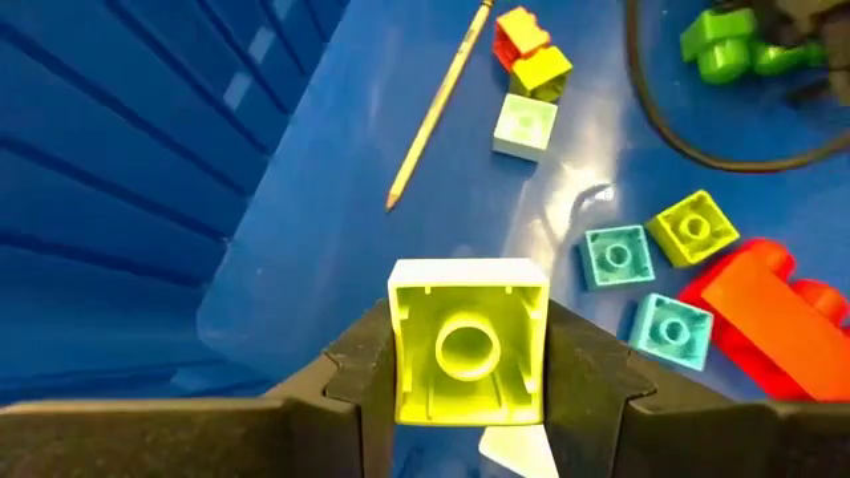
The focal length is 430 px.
distance from camera to the green block at <526, 117>: 25.9 cm.
the green block at <526, 117>_width: 3.2 cm.
nearer of the blue block at <671, 332> and the small yellow-green hollow plastic block at <468, 303>: The small yellow-green hollow plastic block.
